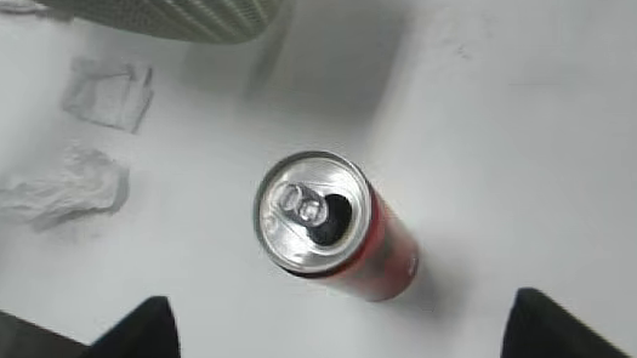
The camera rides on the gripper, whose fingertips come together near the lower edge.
Would the tool's pointing direction hit within 22 mm of the cola at 328,221?

no

If the gripper moves 61 mm in the direction it points, is it still short of the cola at 328,221, or not?

yes

